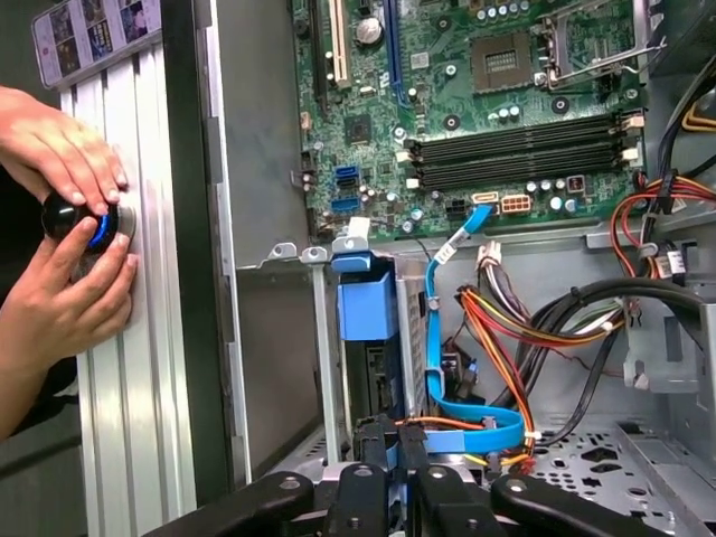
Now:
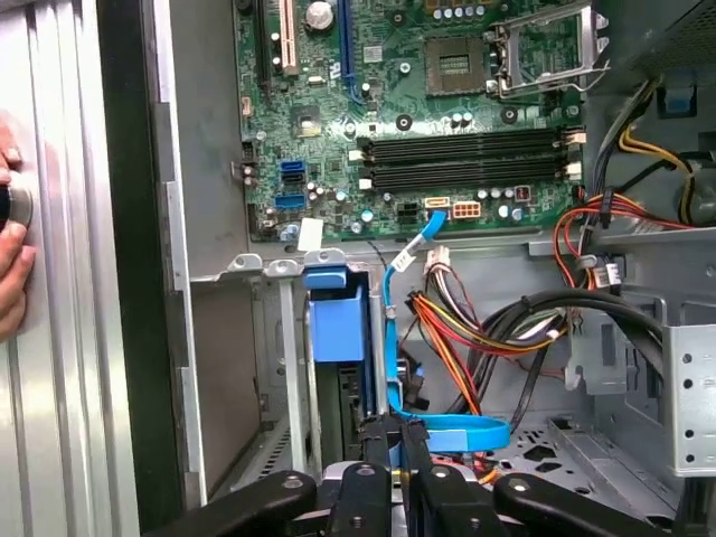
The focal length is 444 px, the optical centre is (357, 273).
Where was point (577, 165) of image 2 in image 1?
[635, 150]
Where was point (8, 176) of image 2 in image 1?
[117, 196]
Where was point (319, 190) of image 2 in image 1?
[370, 192]
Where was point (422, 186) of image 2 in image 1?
[470, 182]
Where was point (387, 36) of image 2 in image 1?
[433, 42]
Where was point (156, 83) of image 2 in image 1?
[207, 101]
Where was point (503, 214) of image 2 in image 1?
[556, 206]
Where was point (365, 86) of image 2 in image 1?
[411, 91]
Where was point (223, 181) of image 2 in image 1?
[282, 188]
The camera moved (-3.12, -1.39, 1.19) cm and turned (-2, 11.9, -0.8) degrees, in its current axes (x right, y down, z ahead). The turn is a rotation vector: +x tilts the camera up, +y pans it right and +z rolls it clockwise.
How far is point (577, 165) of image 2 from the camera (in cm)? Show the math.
Match in image 1: (635, 150)
Lens distortion: small
Without the rotation = (635, 150) rotated by (2, -11.9, 0.8) degrees = (523, 149)
Shift in x = 523 - 577 = -54 px
Pixels from centre = 523 - 357 = 166 px
Depth = (focal length * move right - pixels from centre * move ahead) / shift = (444 * (-3.12) - 166 * 1.19) / (-54) = (-1385.28 - 197.54) / (-54) = -1582.82 / (-54) = 29.3 cm
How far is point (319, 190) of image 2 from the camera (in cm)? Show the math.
Match in image 1: (370, 192)
Lens distortion: small
Without the rotation = (370, 192) rotated by (2, -11.9, 0.8) degrees = (278, 174)
Shift in x = 278 - 319 = -41 px
Pixels from centre = 278 - 357 = -79 px
Depth = (focal length * move right - pixels from centre * move ahead) / shift = (444 * (-3.12) - (-79) * 1.19) / (-41) = (-1385.28 - (-94.01)) / (-41) = -1291.27 / (-41) = 31.5 cm
